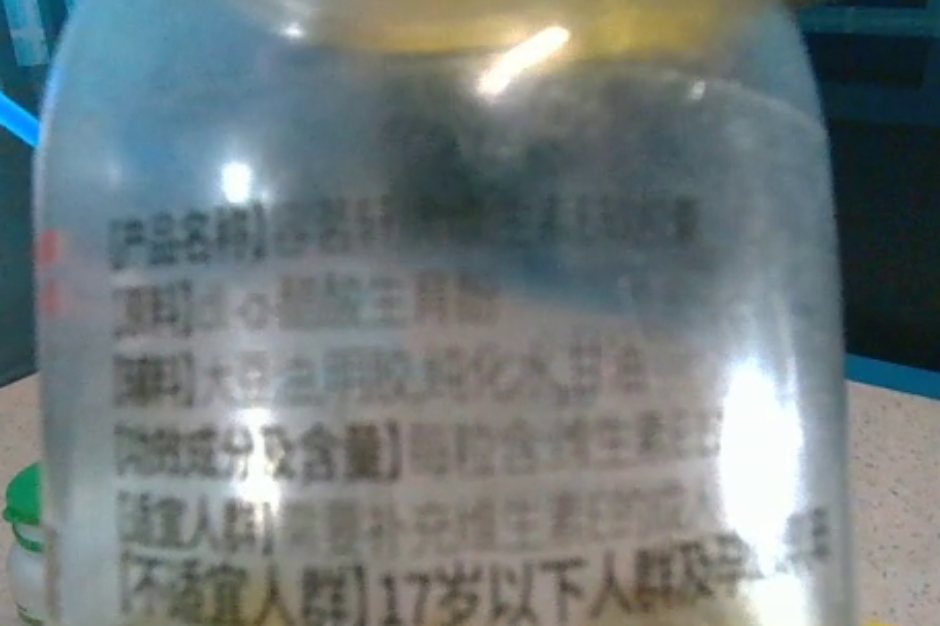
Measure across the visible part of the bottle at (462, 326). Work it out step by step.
Real size ≈ 5.7 cm
Edges: (39, 338), (838, 317)
Apparent size = √((838 − 39)² + (338 − 317)²) = 799 px
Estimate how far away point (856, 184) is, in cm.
57.5
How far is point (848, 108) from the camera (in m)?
0.560
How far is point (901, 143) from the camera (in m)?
0.550
